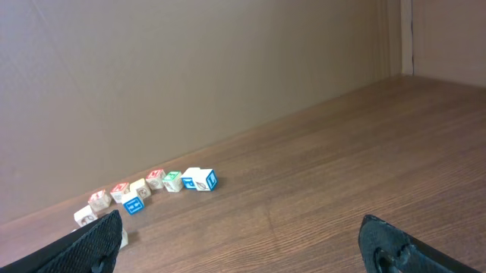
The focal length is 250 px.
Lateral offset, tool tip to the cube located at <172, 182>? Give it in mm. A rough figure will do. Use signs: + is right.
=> -135
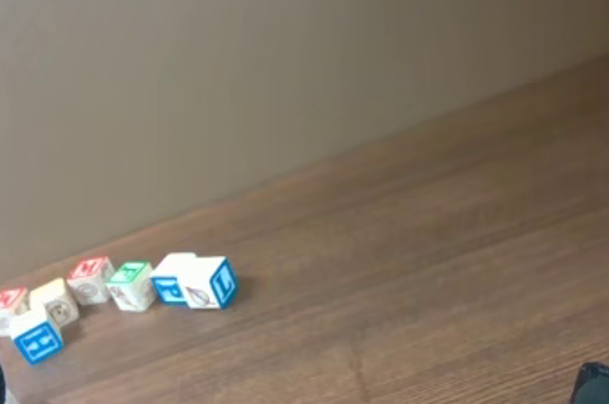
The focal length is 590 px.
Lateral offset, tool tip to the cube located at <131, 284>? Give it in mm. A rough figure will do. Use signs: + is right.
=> -131
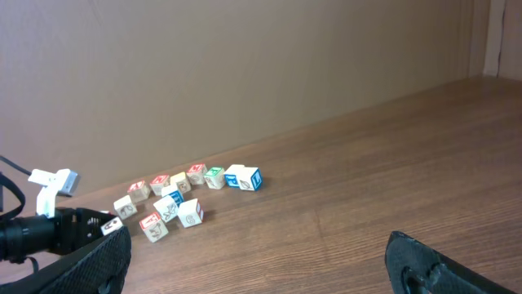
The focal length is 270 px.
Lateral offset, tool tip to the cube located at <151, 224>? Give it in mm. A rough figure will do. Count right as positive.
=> -167
